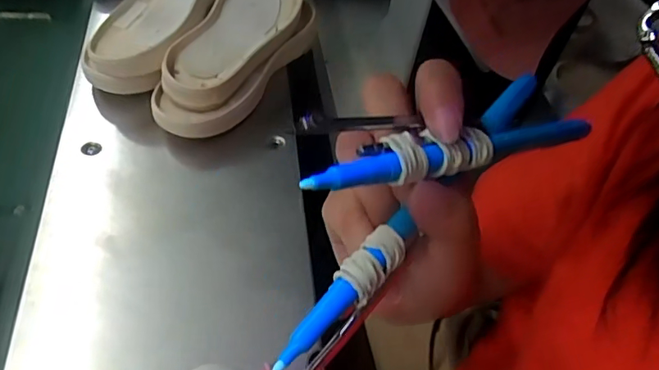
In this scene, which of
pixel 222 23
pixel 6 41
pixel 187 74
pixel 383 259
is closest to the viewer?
pixel 383 259

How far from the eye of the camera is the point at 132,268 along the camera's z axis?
0.439 m

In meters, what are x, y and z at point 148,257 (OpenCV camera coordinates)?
(-0.155, 0.062, 0.447)

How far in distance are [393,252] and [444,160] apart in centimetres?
3.7

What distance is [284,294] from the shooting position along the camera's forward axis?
438 mm

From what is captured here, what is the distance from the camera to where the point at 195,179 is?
52.6cm

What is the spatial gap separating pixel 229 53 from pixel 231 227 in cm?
19.5

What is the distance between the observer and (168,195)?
493mm

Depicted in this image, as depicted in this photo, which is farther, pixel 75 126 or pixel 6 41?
pixel 6 41

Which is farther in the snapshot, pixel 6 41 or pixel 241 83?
pixel 6 41

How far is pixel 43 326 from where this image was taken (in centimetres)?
40.4

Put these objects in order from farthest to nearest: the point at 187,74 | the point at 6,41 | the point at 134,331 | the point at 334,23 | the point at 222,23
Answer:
1. the point at 334,23
2. the point at 6,41
3. the point at 222,23
4. the point at 187,74
5. the point at 134,331

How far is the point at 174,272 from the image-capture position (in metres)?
0.441

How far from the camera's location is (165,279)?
1.430 ft

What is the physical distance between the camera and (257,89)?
56.3cm

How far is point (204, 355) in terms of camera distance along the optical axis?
0.400 metres

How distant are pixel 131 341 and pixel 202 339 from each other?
0.053m

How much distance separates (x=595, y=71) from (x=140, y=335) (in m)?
0.803

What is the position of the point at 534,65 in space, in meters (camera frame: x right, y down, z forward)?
(0.210, -0.123, 0.533)

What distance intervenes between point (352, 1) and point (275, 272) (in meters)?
0.479

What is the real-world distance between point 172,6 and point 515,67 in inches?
14.78

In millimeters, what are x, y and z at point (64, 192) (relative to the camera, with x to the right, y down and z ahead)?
(-240, 7, 473)

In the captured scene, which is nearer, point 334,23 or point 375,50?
point 375,50
